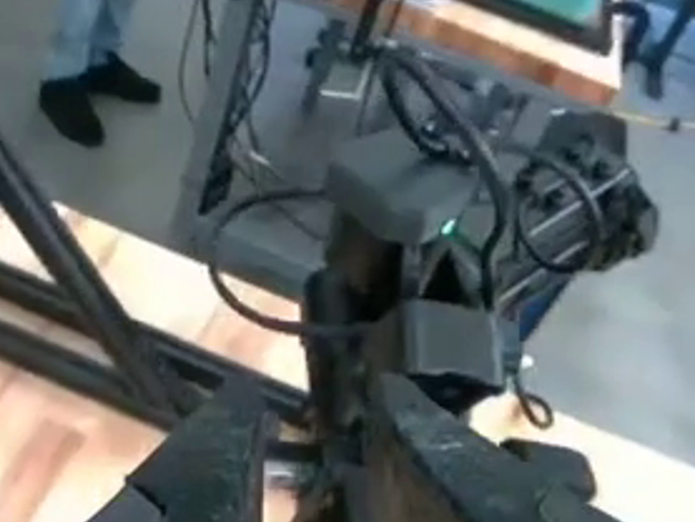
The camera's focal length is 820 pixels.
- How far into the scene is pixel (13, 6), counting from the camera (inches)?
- 107.3 in
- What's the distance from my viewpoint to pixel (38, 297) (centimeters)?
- 60.8 cm
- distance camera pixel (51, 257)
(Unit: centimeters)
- 51.0 cm
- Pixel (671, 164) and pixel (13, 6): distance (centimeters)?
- 253.0 cm
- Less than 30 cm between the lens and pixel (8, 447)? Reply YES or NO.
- NO
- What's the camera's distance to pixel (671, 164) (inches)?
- 132.4 in
